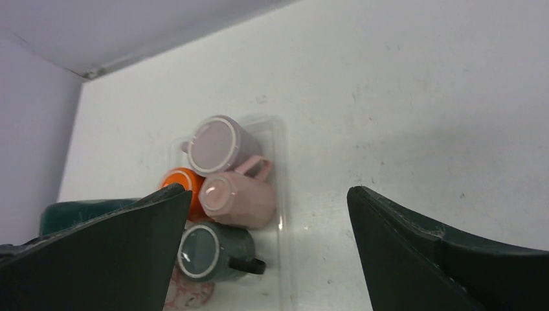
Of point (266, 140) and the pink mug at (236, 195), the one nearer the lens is the pink mug at (236, 195).
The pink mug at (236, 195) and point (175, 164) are 26 centimetres apart.
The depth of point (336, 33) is 51 centimetres.
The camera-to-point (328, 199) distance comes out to 43 centimetres.
